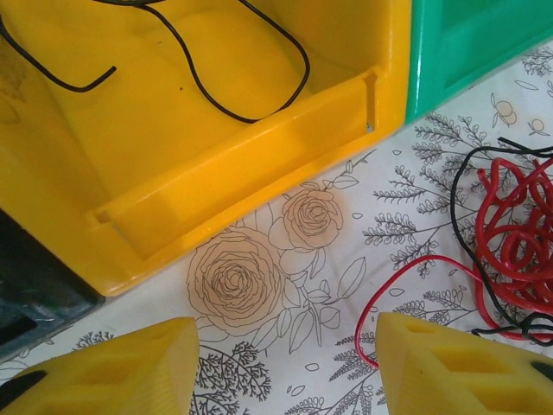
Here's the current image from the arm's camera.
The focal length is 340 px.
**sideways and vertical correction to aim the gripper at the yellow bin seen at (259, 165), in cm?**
0.8 cm left, 3.7 cm up

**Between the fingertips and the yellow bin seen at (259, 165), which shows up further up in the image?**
the yellow bin seen at (259, 165)

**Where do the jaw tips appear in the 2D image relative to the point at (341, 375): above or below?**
above

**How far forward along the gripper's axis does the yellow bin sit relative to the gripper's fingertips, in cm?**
approximately 3.2 cm

